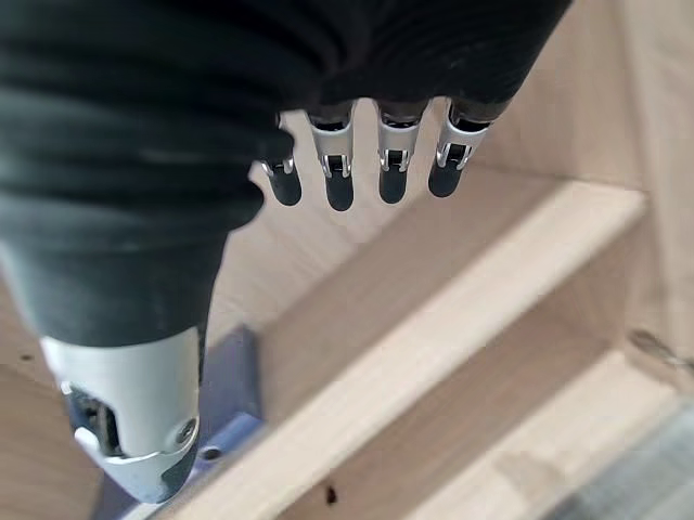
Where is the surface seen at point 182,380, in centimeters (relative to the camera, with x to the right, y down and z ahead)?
(-3.5, 2.5, 8.1)

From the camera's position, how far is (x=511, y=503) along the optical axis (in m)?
0.552

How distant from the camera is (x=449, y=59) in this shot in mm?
66

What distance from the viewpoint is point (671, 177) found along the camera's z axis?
297 millimetres

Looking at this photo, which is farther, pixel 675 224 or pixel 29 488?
pixel 29 488

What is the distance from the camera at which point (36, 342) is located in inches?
20.45

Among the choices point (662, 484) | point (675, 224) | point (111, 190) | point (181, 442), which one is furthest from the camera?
point (662, 484)

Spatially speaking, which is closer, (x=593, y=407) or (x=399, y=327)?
(x=399, y=327)

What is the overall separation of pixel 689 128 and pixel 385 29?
34.7 cm

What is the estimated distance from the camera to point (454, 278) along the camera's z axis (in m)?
0.405

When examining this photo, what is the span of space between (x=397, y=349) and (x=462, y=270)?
123 millimetres

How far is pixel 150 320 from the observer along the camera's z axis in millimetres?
65

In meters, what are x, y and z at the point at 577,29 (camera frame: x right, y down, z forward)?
(0.201, -0.200, 0.276)

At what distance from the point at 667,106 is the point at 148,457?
15.71 inches

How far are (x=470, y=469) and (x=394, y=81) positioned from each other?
0.701 m

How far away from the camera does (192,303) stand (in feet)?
0.228

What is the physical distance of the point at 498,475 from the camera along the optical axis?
1.914ft

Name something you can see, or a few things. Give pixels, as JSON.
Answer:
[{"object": "shelf", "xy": [454, 325]}]
